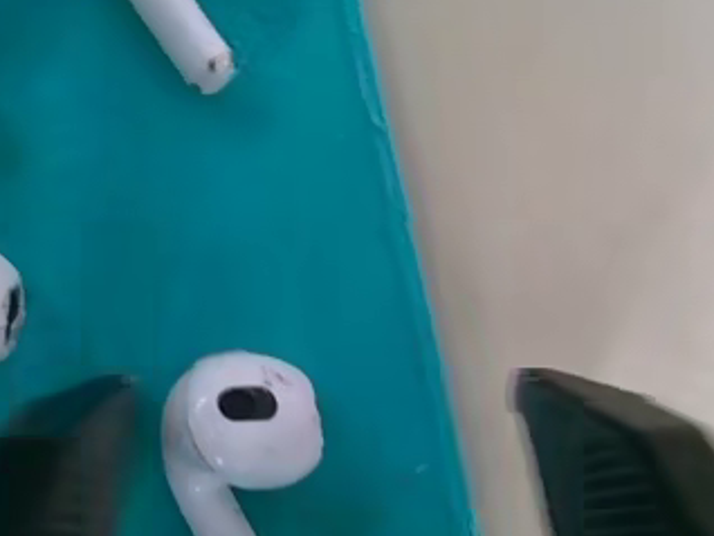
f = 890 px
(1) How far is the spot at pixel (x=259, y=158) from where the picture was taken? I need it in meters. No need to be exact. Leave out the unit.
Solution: 0.12
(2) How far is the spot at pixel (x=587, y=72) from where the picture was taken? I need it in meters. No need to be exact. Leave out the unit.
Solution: 0.13
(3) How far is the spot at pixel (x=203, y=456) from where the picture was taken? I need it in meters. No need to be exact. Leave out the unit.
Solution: 0.10
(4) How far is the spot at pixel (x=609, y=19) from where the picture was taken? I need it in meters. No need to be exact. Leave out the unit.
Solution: 0.13
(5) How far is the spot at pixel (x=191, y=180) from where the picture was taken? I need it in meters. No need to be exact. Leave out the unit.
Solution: 0.11
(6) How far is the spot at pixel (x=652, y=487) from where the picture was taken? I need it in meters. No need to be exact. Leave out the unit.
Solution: 0.07
